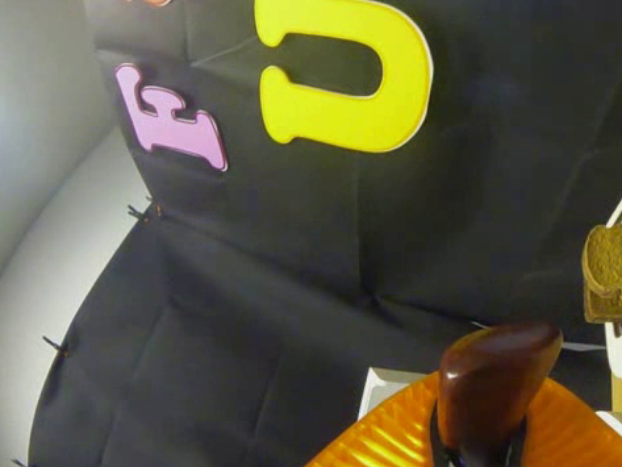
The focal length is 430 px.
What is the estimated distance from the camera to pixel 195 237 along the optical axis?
1019 mm

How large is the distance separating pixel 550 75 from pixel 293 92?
0.39 metres

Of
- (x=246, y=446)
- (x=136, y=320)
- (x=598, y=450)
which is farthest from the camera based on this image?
(x=136, y=320)

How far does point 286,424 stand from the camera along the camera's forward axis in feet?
3.64

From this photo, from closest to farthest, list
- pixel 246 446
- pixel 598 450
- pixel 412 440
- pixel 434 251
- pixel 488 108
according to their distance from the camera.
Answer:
pixel 598 450
pixel 412 440
pixel 488 108
pixel 434 251
pixel 246 446

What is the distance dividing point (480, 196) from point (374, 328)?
0.42 m

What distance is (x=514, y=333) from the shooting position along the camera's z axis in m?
0.08

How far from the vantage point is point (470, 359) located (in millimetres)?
82

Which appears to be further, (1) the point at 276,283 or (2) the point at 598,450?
(1) the point at 276,283

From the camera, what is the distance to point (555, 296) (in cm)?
68.0

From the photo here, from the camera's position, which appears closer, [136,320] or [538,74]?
[538,74]

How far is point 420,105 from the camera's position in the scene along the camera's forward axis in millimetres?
545

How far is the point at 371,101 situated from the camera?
581mm

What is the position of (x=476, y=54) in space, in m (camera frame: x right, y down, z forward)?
(0.191, -0.251, 0.446)

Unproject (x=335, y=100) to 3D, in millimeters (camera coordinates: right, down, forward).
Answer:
(29, -224, 611)

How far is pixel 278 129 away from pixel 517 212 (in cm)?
43.3

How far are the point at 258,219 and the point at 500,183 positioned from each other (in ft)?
1.72

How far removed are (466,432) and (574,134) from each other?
515 mm

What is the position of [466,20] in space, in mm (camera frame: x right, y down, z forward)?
(167, -289, 419)

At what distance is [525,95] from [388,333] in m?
0.61

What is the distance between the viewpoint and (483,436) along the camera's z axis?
0.292 ft

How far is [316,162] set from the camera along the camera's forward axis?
724 millimetres
